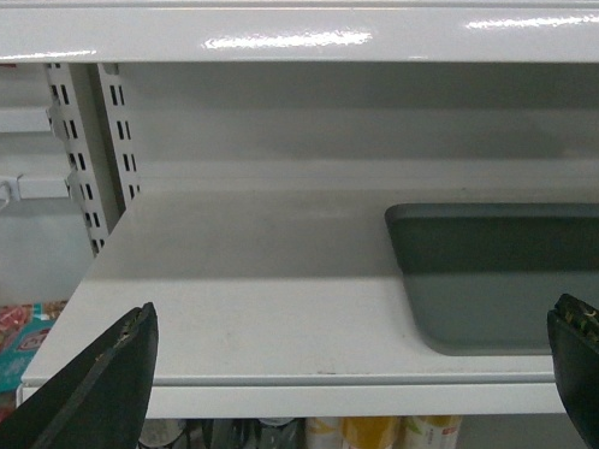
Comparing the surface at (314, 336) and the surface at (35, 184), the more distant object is the surface at (35, 184).
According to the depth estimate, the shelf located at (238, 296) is 499 mm from the camera.
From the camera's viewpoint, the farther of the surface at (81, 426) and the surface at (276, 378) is the surface at (276, 378).
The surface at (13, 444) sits 67 mm from the camera.
